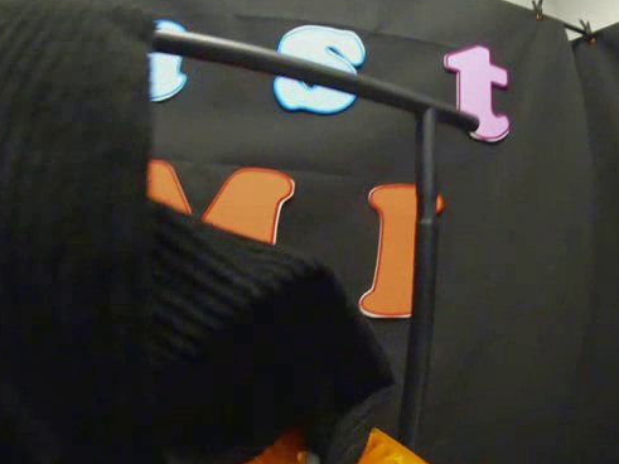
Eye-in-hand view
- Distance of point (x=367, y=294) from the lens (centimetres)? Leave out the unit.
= 85.7
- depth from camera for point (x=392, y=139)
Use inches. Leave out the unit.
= 35.5
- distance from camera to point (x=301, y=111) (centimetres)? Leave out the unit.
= 88.0
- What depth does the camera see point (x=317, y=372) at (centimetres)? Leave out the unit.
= 11.6
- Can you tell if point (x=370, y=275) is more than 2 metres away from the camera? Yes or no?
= No
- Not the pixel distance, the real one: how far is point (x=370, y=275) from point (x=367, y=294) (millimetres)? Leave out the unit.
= 47
